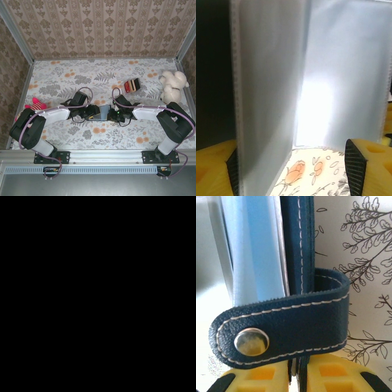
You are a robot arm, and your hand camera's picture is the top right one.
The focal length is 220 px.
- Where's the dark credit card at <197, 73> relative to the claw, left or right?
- The answer is left.
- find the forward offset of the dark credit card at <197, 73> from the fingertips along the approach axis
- Roughly 0.8 cm ahead of the tips.
